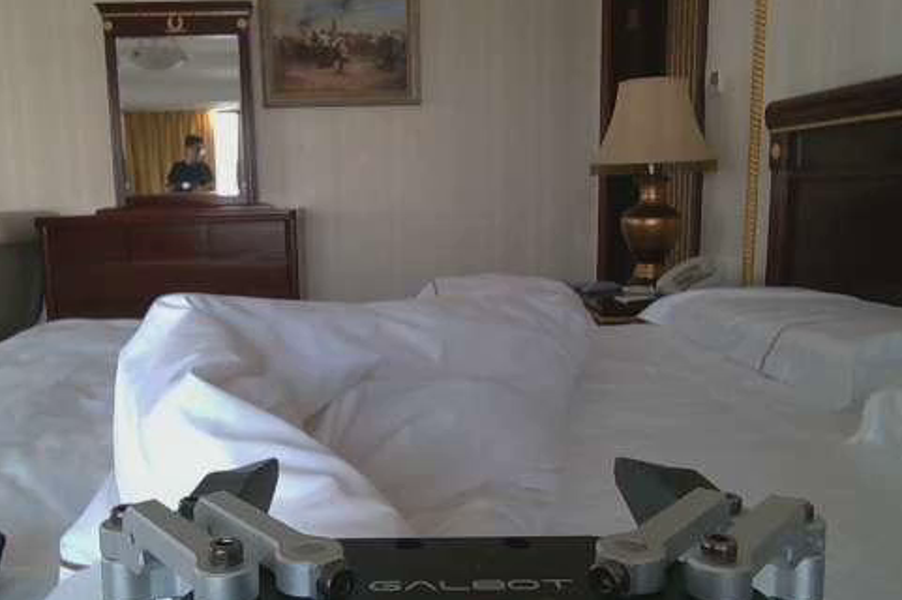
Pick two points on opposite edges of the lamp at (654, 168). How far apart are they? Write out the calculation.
Physical span ≈ 56.6 cm
Edges: (625, 80), (676, 233)
Apparent span = √((676 − 625)² + (233 − 80)²) = 161 px
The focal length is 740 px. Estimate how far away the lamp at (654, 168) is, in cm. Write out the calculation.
Distance from the camera = focal length × physical span ÷ apparent span = 740 × 56.6 ÷ 161 = 260.1 cm
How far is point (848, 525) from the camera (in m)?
0.842
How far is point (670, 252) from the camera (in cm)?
262.9
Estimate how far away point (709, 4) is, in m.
2.623
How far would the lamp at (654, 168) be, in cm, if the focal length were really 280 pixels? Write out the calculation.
Distance from the camera = focal length × physical span ÷ apparent span = 280 × 56.6 ÷ 161 = 98.4 cm
